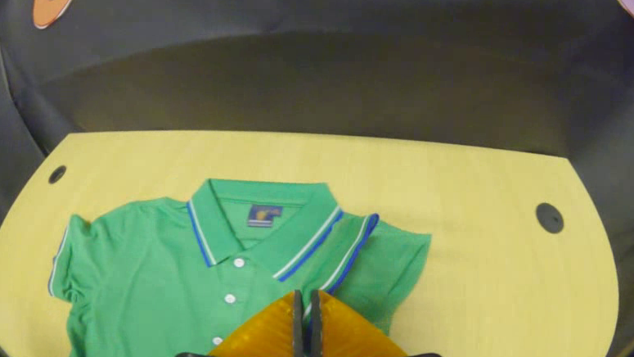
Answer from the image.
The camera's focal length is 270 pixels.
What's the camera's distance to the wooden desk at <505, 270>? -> 20.8 cm or so.
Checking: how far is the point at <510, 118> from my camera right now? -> The depth is 27.9 cm.
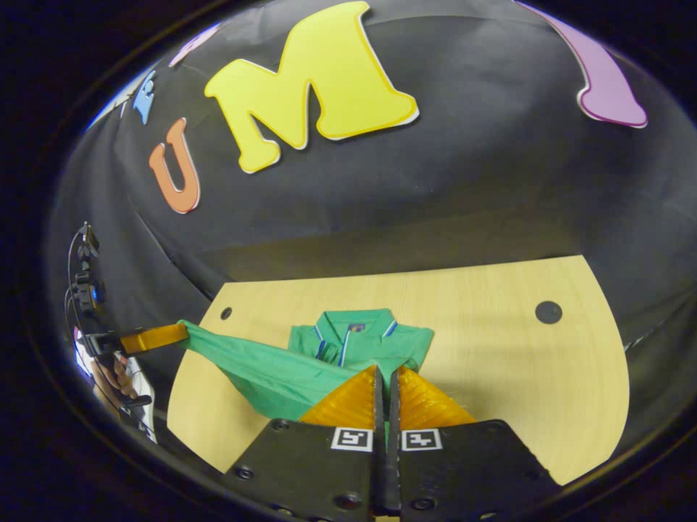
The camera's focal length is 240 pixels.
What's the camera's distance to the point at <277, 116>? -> 29.2 cm or so.
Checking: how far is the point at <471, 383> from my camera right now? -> The depth is 27.0 cm.
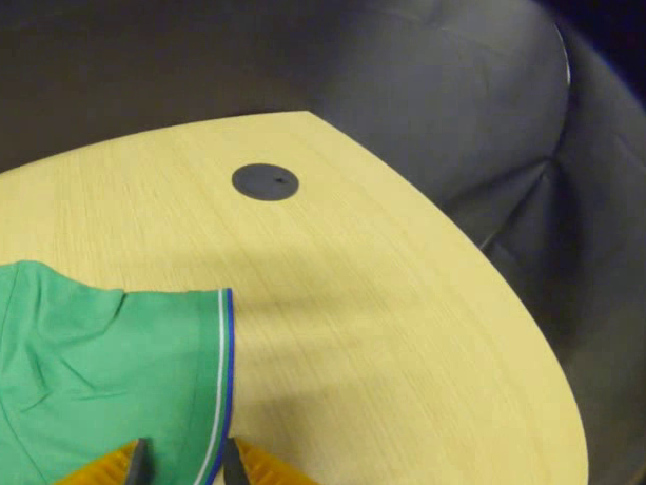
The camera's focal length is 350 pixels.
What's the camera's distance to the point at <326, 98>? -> 38.4 cm or so.
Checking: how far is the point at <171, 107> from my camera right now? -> The depth is 29.8 cm.
